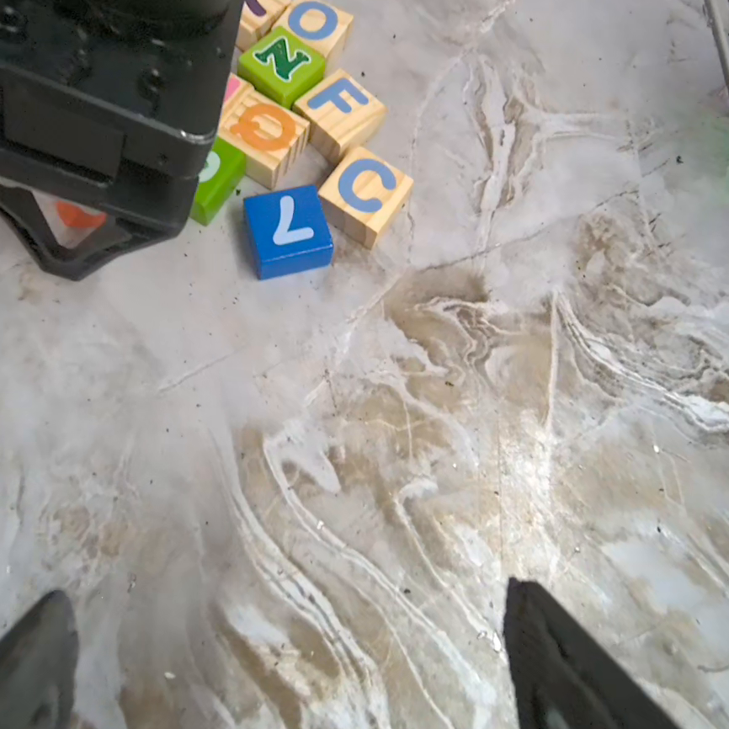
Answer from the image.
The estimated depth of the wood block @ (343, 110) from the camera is 247 mm.
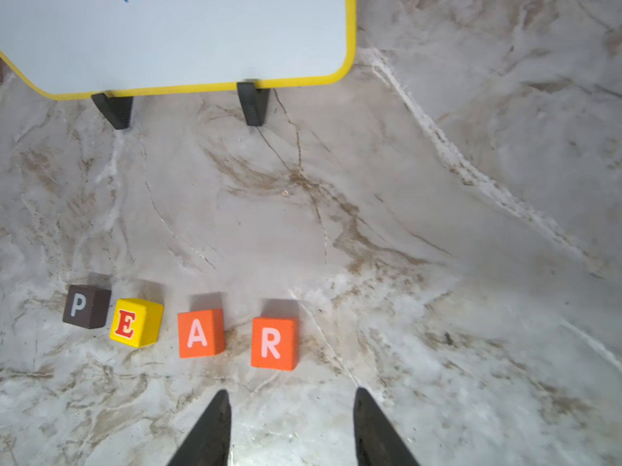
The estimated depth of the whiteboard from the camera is 215 mm.
